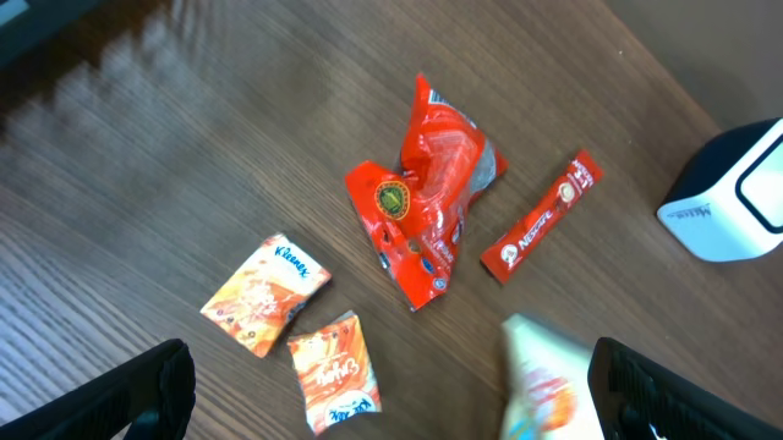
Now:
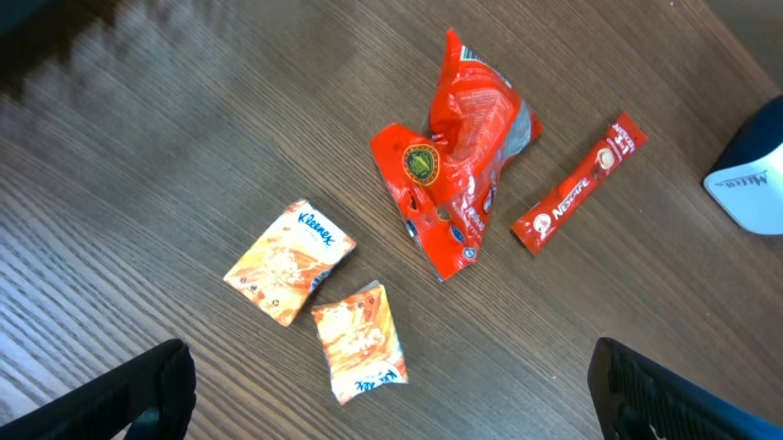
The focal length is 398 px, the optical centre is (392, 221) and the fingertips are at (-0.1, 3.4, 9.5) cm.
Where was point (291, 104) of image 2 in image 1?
[270, 142]
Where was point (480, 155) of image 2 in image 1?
[447, 192]
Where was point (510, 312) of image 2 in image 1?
[481, 339]
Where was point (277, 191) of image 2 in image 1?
[255, 225]
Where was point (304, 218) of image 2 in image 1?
[280, 251]
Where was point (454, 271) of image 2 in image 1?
[426, 301]
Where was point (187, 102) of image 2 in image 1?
[169, 140]
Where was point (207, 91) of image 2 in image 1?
[189, 129]
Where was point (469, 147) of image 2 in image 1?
[437, 184]
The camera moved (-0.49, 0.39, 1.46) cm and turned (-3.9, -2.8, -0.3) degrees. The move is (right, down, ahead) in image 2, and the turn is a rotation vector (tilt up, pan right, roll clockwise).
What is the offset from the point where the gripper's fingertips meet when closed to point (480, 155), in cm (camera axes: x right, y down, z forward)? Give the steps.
Same point in image 1: (447, 192)
Lens distortion: small
Corrected for the turn = (447, 192) rotated by (3.9, 2.8, 0.3) degrees = (468, 165)
Shift in x = 468 - 480 = -12 px
Pixels from centre = 468 - 392 = 76 px
Depth = (focal length * move right - pixels from centre * move ahead) / shift = (398 * (-0.49) - 76 * 1.46) / (-12) = (-195.02 - 110.96) / (-12) = -305.98 / (-12) = 25.5 cm
Right of the camera = (x - centre x) * depth / focal length = (480 - 392) * 25.5 / 398 = 5.6 cm
Down from the camera = (y - centre y) * depth / focal length = (155 - 221) * 25.5 / 398 = -4.2 cm
Offset = (right, down, depth) - fingertips = (5.6, -4.2, 25.5) - (-0.1, 3.4, 9.5) = (5.7, -7.6, 16.0) cm
Is that point where the fingertips would close? no
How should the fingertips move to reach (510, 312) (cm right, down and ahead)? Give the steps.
Same point in image 1: (481, 339)
Lens distortion: small
Corrected for the turn = (481, 339) rotated by (3.9, 2.8, 0.3) degrees = (499, 312)
Shift in x = 499 - 510 = -11 px
Pixels from centre = 499 - 392 = 107 px
Depth = (focal length * move right - pixels from centre * move ahead) / shift = (398 * (-0.49) - 107 * 1.46) / (-11) = (-195.02 - 156.22) / (-11) = -351.24 / (-11) = 31.9 cm
Right of the camera = (x - centre x) * depth / focal length = (510 - 392) * 31.9 / 398 = 9.5 cm
Down from the camera = (y - centre y) * depth / focal length = (312 - 221) * 31.9 / 398 = 7.3 cm
Offset = (right, down, depth) - fingertips = (9.5, 7.3, 31.9) - (-0.1, 3.4, 9.5) = (9.6, 3.9, 22.4) cm
Is that point where the fingertips would close? no
